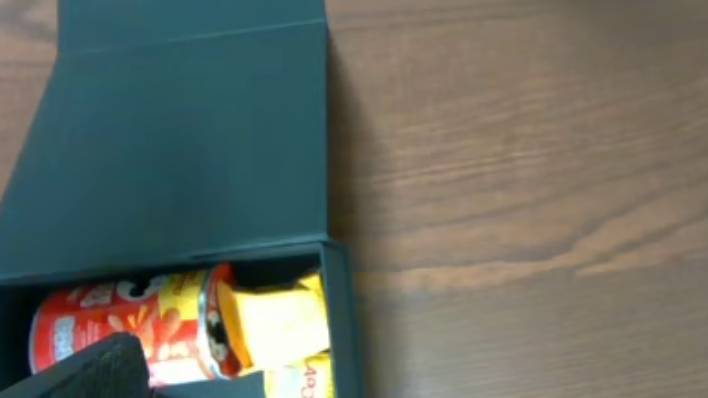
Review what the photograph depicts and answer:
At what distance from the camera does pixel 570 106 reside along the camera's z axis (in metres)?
0.405

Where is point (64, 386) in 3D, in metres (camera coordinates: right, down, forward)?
(-0.037, 0.024, 0.084)

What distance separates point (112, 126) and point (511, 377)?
31.1 centimetres

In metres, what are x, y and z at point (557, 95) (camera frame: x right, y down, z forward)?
(0.146, -0.074, 0.407)

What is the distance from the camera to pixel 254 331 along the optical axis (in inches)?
14.85

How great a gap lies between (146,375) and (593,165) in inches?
14.16

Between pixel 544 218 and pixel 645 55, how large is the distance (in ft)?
0.465

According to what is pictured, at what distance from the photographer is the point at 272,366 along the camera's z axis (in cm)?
38.2

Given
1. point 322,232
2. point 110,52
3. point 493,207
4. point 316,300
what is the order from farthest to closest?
point 110,52
point 493,207
point 316,300
point 322,232

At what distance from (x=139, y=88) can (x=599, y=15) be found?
334 millimetres

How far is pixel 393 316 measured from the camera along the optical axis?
1.325 ft

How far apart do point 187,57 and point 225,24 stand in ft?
0.123

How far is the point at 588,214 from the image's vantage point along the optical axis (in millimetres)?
394

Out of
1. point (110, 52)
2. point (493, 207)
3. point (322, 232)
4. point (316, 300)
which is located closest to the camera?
point (322, 232)

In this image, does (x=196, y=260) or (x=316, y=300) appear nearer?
(x=196, y=260)

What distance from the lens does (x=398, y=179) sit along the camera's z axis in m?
0.415

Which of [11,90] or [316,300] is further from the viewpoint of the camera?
[11,90]

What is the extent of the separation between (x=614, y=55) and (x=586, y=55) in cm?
2.0

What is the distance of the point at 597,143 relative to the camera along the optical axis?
39.9cm

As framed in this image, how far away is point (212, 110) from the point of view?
0.403 metres

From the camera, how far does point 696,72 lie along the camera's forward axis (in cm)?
39.6

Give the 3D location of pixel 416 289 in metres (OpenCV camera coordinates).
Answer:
(0.044, 0.061, 0.404)

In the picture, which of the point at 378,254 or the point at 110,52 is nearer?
the point at 378,254
